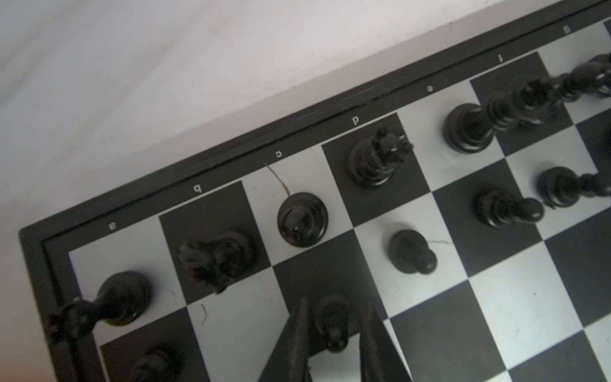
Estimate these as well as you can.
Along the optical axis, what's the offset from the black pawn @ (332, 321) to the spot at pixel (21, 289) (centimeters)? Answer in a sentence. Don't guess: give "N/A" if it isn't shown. The spot at pixel (21, 289) sits deeper in the scene than the black pawn @ (332, 321), by 4.0 centimeters.
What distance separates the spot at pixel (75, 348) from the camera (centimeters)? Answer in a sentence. Seen from the camera, the spot at pixel (75, 348) lies at a depth of 12.1 centimeters.
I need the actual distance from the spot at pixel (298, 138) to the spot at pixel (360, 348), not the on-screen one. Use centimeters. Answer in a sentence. The direct distance between the spot at pixel (298, 138) and the spot at pixel (360, 348) works out to 7.9 centimeters.
